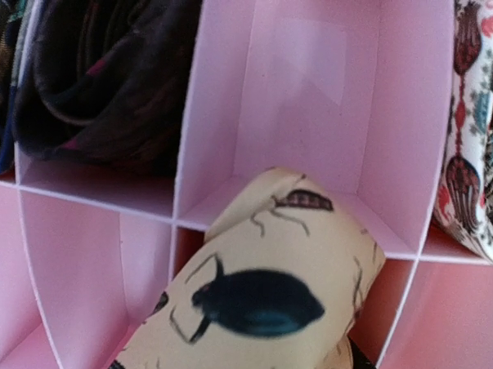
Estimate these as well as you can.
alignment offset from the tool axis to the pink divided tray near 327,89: 0.03 m to the right, 0.08 m up
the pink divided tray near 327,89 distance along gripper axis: 0.06 m
